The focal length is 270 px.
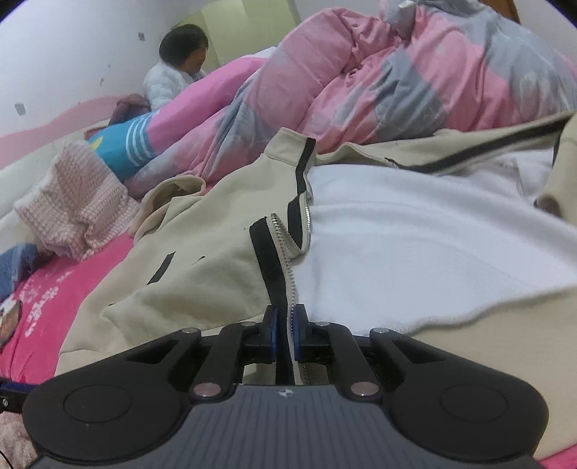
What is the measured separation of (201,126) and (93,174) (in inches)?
11.07

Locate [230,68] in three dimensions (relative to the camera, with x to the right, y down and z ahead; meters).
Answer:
(-0.146, -0.465, 0.573)

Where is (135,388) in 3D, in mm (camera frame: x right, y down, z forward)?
(-38, 35, 53)

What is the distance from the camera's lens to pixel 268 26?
1.53 m

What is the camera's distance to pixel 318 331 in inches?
3.86

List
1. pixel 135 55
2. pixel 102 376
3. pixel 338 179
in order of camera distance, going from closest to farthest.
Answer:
1. pixel 102 376
2. pixel 338 179
3. pixel 135 55

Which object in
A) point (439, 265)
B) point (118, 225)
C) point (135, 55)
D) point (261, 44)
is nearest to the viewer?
point (439, 265)

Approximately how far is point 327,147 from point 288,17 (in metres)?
1.87

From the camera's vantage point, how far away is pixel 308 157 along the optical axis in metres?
0.43

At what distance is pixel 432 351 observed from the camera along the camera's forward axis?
0.07 m

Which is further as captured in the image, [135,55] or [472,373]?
[135,55]

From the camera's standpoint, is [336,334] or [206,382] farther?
[336,334]

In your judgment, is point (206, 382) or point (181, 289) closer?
point (206, 382)

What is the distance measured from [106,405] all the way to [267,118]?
1.743ft

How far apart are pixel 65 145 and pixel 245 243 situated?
543 millimetres

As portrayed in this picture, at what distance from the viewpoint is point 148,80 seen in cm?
85.8

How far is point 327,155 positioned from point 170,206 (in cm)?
25.9

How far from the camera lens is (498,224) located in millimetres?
157

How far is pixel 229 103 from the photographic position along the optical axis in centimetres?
59.3

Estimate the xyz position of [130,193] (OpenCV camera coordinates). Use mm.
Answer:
(-430, -151, 644)

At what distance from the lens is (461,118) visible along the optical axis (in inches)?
13.69

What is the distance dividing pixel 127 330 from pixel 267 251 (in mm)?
111

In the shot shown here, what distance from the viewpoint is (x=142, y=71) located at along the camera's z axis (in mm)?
1390
